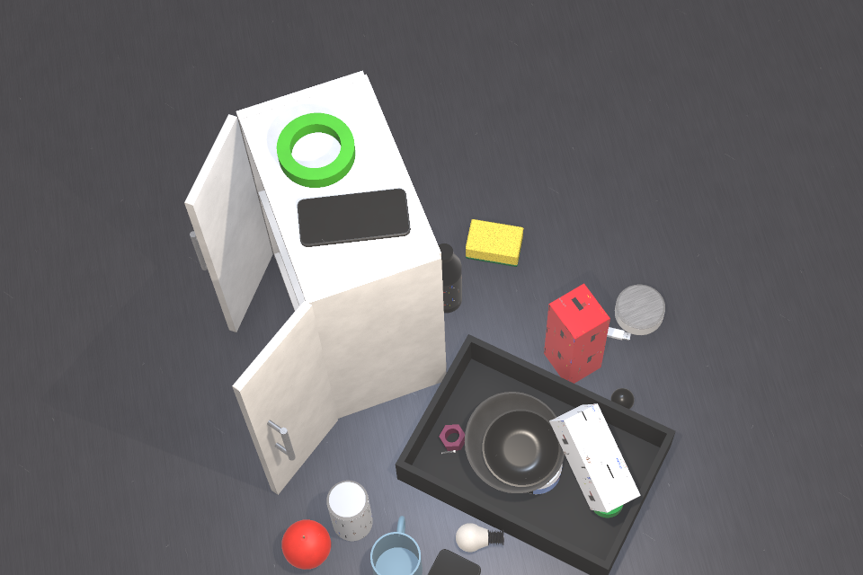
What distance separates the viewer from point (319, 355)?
2336 mm

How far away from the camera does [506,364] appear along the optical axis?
8.489ft

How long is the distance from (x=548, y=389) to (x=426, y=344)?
0.253 metres

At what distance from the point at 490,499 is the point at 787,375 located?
1.825 ft

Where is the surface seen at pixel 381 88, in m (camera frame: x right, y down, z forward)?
(-0.094, -0.375, 2.894)

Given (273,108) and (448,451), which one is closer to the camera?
(273,108)

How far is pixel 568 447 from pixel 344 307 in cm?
45.8

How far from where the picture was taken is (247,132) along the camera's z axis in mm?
2316

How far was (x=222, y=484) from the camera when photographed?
2561 millimetres

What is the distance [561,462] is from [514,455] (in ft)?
0.268

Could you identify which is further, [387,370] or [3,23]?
[3,23]

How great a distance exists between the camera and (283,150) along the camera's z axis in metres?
2.272

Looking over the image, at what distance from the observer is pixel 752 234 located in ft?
8.988

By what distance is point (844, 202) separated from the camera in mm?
2762

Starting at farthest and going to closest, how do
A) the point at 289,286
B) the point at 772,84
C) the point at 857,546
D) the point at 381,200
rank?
the point at 772,84 → the point at 289,286 → the point at 857,546 → the point at 381,200

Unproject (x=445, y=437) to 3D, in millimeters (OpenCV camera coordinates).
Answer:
(23, 250, 2565)

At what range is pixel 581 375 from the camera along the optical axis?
2610 mm
